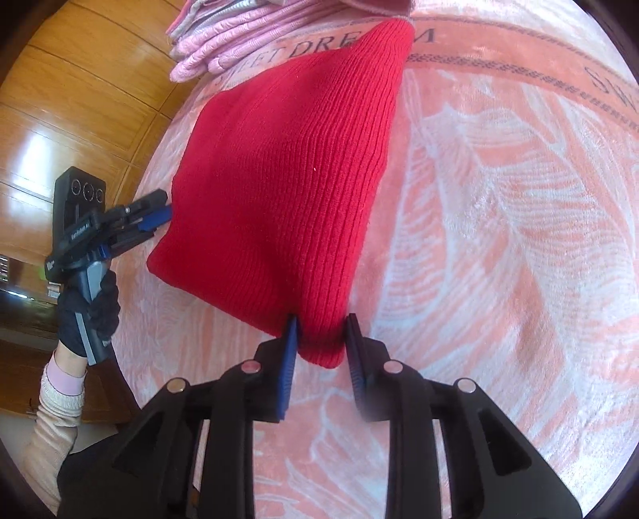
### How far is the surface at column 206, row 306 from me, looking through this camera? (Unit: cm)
Somewhere near 20.3 centimeters.

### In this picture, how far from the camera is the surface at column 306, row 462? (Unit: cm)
The surface at column 306, row 462 sits about 12.7 centimeters away.

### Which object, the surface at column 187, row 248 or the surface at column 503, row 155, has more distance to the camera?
That's the surface at column 187, row 248.

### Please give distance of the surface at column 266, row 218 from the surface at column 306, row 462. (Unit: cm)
~16.5 centimeters

